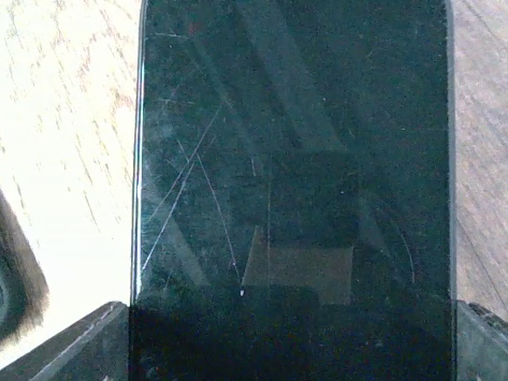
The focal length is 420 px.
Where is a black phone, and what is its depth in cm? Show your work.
Location: (293, 235)
Opposite edges: (134, 198), (453, 198)
Size in pixels = 453 - 134 = 319 px
Real size: about 6.8 cm
Depth = focal length * real size / size in pixels = 420 * 6.8 / 319 = 9.0 cm
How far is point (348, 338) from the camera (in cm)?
8.6
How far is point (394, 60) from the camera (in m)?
0.091
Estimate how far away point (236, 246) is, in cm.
8.7
